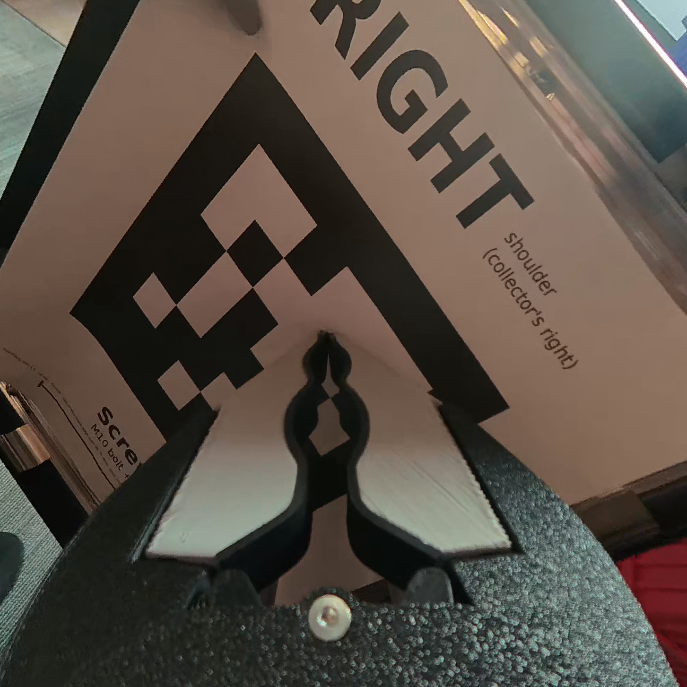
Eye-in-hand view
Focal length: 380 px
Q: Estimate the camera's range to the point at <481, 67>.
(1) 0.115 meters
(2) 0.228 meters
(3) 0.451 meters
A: 1
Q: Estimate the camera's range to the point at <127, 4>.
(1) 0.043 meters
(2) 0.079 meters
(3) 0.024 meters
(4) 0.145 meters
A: 4
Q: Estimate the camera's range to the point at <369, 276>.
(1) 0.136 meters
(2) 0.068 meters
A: 1
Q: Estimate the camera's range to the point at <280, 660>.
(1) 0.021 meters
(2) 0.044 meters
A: 2
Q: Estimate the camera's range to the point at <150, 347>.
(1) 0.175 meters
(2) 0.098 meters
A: 1
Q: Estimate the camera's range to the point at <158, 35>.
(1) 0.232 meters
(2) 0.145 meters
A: 2
